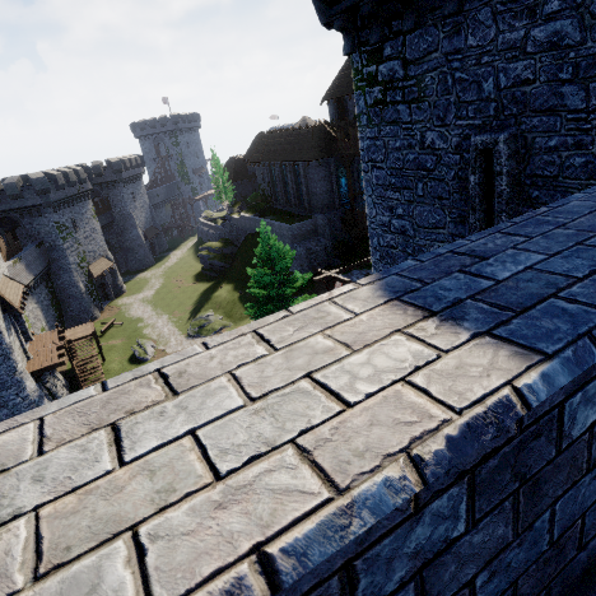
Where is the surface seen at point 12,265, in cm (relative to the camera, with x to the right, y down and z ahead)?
(-2551, -297, 3542)

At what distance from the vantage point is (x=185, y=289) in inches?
2082

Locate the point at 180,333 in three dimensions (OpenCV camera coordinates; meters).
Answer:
(-11.97, 3.43, 41.25)

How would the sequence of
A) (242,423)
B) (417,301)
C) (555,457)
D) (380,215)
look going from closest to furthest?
(242,423) < (555,457) < (417,301) < (380,215)

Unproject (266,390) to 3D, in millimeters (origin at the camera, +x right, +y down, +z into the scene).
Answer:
(-96, 276, 1257)

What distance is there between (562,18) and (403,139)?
3698 millimetres

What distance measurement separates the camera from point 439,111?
8.15m

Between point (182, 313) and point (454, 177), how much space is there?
40.6 m

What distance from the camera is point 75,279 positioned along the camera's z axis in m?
45.8

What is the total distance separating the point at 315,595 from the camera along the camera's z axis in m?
0.84

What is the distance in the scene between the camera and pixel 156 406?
127 cm

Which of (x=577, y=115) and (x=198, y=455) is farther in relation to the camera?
(x=577, y=115)

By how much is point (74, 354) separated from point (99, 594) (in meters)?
39.0

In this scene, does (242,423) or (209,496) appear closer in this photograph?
(209,496)

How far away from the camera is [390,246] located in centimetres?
1090

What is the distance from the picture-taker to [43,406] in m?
1.36

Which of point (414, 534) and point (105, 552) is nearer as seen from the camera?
point (105, 552)

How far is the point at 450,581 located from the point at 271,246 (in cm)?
2647

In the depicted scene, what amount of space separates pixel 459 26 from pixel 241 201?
59.1m

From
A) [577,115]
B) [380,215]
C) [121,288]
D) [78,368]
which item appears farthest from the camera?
[121,288]

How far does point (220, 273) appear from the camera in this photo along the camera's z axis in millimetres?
55667

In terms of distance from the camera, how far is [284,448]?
103 centimetres

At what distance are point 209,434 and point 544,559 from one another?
3.83ft
